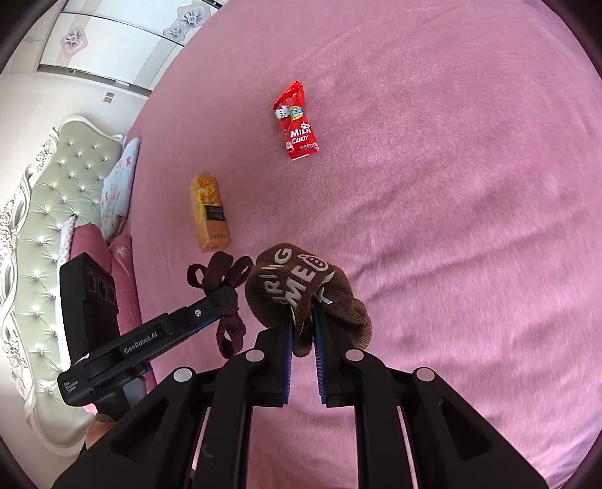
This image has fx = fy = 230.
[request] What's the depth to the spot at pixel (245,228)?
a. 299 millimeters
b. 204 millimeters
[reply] a. 299 millimeters
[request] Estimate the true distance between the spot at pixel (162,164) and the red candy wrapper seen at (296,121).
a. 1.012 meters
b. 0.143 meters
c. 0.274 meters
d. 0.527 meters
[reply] d. 0.527 meters
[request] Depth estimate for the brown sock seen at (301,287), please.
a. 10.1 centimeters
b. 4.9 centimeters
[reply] a. 10.1 centimeters
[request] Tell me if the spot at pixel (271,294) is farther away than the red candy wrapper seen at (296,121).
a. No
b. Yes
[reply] a. No
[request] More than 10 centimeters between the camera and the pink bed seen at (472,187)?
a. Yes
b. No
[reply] a. Yes
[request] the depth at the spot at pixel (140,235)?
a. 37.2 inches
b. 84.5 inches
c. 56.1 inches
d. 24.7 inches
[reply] d. 24.7 inches
